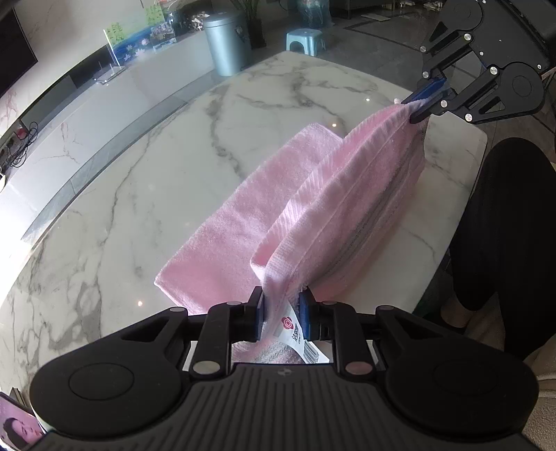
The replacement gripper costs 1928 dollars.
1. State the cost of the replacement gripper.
The replacement gripper costs 1928 dollars.
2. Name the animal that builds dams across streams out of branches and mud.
The beaver
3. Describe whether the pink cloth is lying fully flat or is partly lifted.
The pink cloth is partly lifted, with one part held up off the table.
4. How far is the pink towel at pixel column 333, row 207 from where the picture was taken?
The camera is 16.1 centimeters from the pink towel at pixel column 333, row 207.
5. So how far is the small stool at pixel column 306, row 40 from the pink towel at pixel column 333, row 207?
Approximately 163.6 centimeters.
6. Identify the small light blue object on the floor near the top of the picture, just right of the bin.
It is a small stool.
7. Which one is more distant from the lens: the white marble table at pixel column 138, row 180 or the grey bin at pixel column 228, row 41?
It's the grey bin.
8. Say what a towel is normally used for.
Drying things
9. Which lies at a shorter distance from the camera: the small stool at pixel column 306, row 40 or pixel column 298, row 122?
Pixel column 298, row 122 is in front.
